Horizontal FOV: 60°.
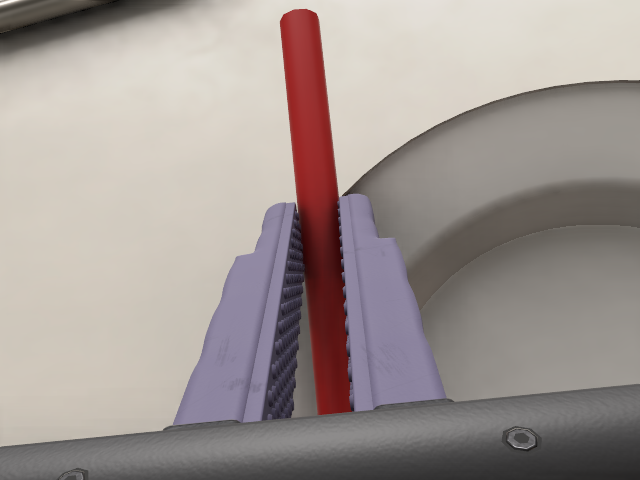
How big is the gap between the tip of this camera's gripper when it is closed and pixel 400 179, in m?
0.037

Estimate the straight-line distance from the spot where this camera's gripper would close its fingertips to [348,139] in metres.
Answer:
0.085

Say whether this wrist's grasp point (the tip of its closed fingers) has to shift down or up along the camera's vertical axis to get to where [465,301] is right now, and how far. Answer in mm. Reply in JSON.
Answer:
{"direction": "down", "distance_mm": 28}

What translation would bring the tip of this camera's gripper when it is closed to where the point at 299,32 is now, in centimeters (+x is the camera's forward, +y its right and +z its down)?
(0.5, -0.8, -7.6)

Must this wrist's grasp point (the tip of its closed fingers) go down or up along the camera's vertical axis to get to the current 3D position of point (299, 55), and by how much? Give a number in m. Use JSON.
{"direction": "up", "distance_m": 0.066}

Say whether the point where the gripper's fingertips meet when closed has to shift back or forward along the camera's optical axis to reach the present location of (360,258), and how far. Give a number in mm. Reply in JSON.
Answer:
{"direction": "back", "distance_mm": 60}

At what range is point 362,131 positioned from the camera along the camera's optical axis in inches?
11.00

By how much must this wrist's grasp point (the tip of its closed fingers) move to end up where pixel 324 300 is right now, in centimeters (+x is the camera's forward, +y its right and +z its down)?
(-1.5, 0.1, 2.6)

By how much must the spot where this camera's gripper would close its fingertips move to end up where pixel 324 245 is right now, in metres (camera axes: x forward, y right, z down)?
(-0.011, 0.001, 0.006)

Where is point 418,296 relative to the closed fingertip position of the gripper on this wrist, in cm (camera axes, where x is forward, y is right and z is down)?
(0.7, 3.8, 2.6)

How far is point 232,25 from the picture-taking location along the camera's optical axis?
1.030 ft

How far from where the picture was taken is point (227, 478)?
70mm

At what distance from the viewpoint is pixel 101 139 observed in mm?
293

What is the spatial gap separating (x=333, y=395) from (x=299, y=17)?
0.143 meters

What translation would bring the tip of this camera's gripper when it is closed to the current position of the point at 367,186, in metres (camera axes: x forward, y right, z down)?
(0.010, 0.018, -0.017)

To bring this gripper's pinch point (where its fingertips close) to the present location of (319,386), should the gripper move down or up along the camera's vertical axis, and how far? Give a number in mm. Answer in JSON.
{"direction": "down", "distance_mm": 55}

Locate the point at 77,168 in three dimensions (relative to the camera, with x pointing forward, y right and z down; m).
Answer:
(0.288, -0.126, -0.037)

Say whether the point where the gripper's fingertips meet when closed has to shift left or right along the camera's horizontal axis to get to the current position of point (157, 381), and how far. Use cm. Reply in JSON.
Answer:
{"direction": "left", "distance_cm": 7.2}
